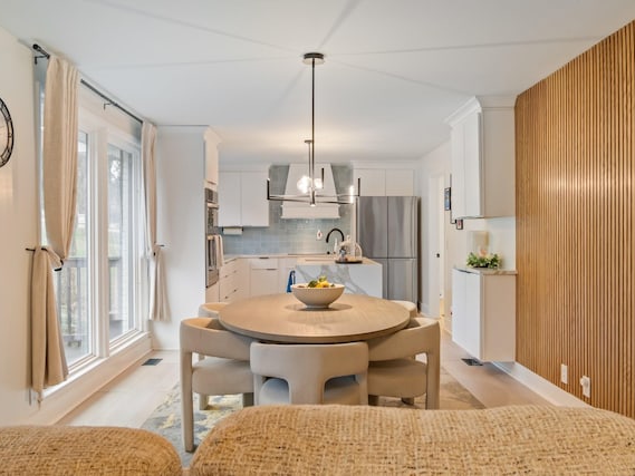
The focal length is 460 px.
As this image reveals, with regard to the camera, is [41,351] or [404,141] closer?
[41,351]

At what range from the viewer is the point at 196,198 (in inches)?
197

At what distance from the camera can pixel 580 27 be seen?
2.63 m

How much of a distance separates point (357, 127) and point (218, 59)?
2.30 meters

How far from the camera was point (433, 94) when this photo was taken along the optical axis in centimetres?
389

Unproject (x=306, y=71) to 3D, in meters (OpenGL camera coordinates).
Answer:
(-0.08, 1.19, -3.33)

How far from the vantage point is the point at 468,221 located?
17.0 ft

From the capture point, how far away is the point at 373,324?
2525 mm

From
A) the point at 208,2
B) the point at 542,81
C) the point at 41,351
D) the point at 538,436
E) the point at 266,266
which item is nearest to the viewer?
the point at 538,436

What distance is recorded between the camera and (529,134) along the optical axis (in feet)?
12.5

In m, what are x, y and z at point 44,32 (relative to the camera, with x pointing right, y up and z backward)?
(-1.58, 1.19, -2.67)

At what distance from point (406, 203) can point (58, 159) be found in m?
5.31

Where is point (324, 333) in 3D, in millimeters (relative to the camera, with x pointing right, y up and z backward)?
(33, -477, -2303)

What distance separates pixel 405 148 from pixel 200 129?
2.90 meters

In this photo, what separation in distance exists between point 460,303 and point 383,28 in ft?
9.09

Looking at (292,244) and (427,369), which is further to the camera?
(292,244)

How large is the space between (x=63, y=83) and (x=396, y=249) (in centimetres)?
526

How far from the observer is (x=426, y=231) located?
715cm

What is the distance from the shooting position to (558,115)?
134 inches

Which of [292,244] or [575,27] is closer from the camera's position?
[575,27]

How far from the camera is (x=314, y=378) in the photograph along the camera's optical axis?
2098 mm

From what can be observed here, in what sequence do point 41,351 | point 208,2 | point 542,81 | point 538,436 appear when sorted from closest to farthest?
point 538,436 → point 208,2 → point 41,351 → point 542,81

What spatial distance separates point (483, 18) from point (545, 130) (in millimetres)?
1441
